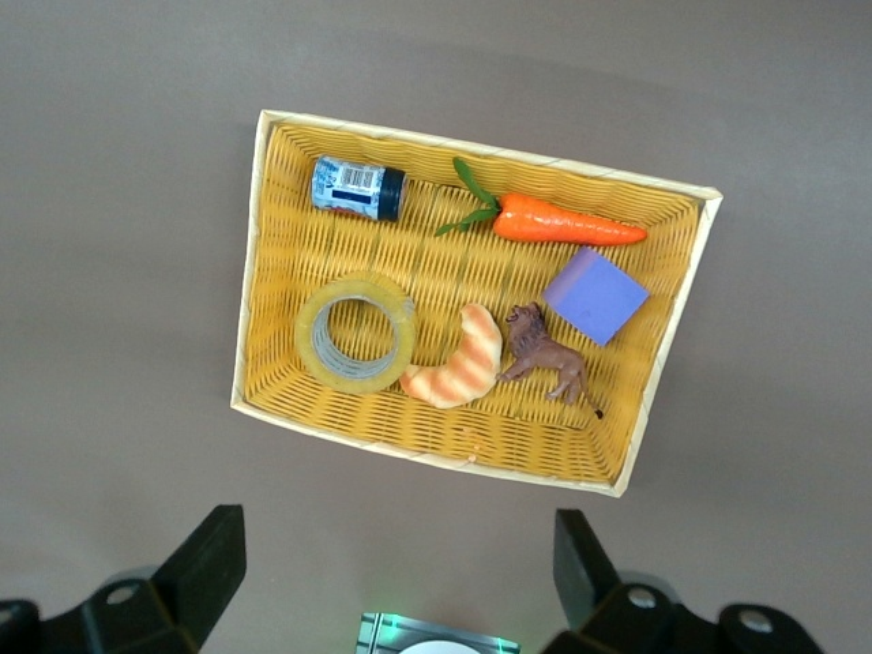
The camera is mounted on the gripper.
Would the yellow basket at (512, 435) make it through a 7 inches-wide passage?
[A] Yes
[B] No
[B]

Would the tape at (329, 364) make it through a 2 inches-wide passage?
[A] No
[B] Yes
[A]

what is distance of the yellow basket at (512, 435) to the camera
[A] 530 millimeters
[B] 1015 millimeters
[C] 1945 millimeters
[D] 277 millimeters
[A]

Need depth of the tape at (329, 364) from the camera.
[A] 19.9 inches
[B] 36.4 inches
[A]

